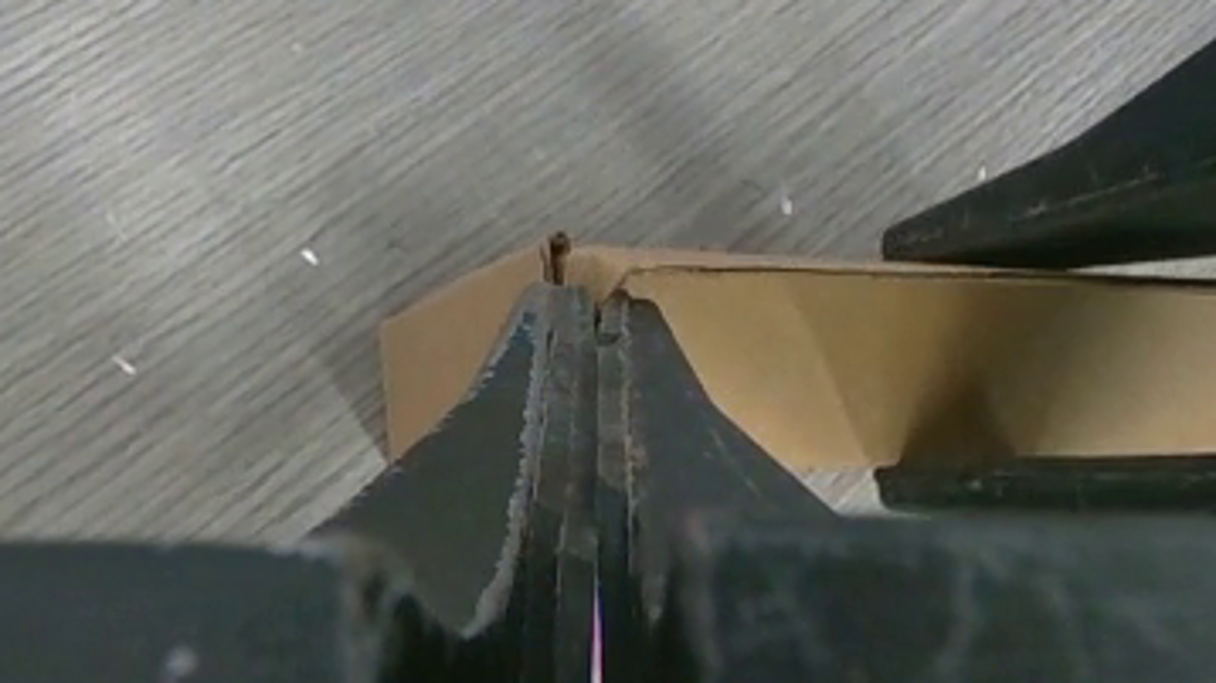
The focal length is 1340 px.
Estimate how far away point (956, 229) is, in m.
0.17
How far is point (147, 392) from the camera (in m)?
0.21
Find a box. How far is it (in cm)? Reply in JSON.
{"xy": [847, 365], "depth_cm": 16.9}
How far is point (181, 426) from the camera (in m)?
0.22
